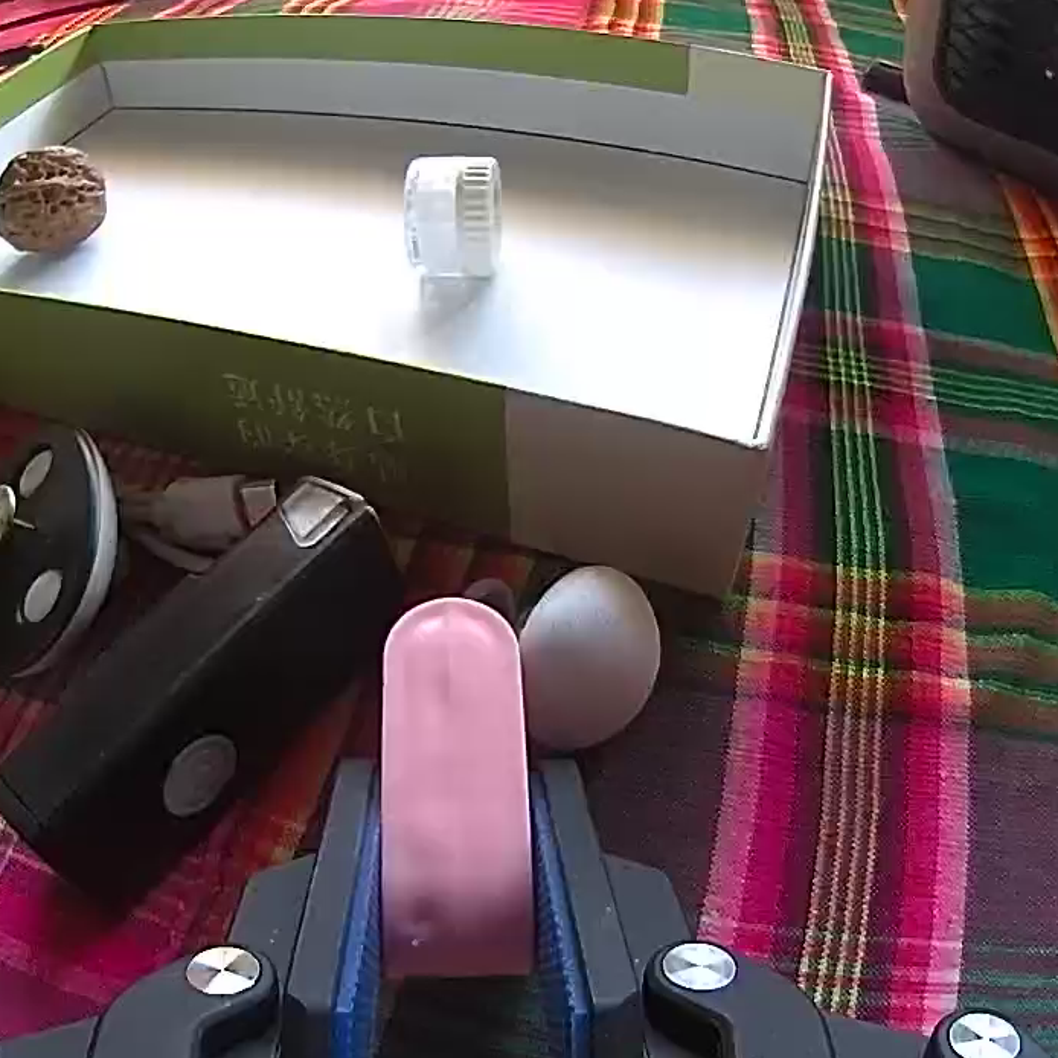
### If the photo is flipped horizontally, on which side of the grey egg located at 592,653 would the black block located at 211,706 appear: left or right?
Right

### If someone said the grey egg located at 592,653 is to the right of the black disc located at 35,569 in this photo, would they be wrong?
No

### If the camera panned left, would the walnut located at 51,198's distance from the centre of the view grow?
No

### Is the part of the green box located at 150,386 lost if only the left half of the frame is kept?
No

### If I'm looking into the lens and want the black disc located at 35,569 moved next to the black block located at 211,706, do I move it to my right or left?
Left

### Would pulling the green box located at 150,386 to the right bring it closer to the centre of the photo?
Yes

